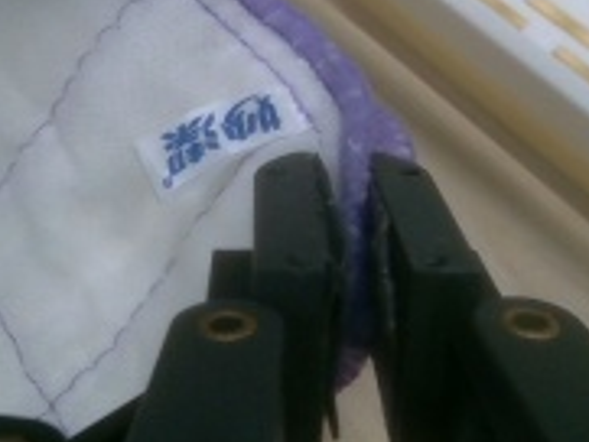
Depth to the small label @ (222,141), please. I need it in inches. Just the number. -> 4.3
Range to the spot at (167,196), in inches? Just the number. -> 4.6
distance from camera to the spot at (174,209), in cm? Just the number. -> 11.8
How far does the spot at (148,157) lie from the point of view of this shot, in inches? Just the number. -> 4.7
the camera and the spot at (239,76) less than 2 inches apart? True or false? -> False.
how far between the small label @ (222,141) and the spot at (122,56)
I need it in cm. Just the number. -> 2.6
